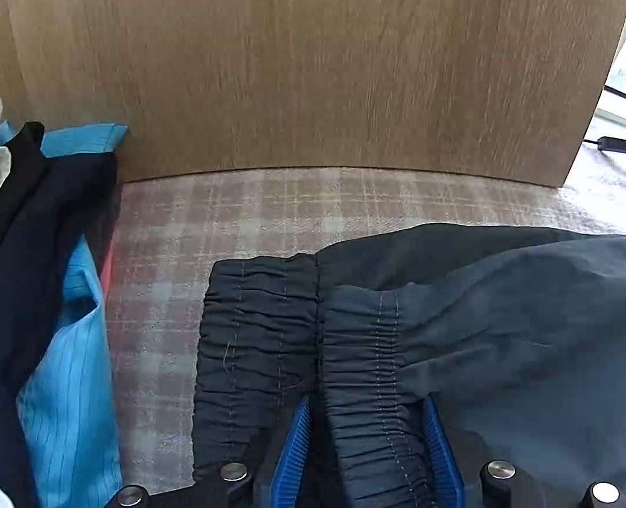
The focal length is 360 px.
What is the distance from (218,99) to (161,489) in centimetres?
21.5

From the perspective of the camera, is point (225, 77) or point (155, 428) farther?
point (225, 77)

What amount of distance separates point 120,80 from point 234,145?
9.5 centimetres

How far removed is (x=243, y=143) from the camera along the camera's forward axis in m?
0.229

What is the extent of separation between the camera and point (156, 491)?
0.124 meters

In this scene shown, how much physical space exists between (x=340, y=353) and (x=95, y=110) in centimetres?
23.1

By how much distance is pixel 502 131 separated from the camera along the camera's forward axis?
21.2 cm

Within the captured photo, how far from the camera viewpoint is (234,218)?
7.98 inches

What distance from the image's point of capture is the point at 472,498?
0.187 feet

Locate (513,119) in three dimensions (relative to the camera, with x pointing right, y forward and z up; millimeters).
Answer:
(132, 206, 98)

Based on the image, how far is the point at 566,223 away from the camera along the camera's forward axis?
0.599ft

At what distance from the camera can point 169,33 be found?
174 millimetres

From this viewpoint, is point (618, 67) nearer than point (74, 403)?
No

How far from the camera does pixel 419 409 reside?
0.104 metres

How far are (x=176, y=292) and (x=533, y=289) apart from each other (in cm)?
17.0

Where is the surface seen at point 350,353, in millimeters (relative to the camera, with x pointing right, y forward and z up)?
(12, 116, -33)

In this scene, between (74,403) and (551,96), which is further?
(551,96)

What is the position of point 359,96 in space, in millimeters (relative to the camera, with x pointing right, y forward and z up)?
(26, 206, 98)

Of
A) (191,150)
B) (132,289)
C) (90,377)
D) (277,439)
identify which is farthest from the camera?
(191,150)

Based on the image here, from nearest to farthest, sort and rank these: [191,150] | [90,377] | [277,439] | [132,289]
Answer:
1. [277,439]
2. [90,377]
3. [132,289]
4. [191,150]

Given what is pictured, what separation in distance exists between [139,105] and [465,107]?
0.213 m

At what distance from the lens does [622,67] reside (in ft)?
0.894

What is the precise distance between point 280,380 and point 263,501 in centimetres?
6.0
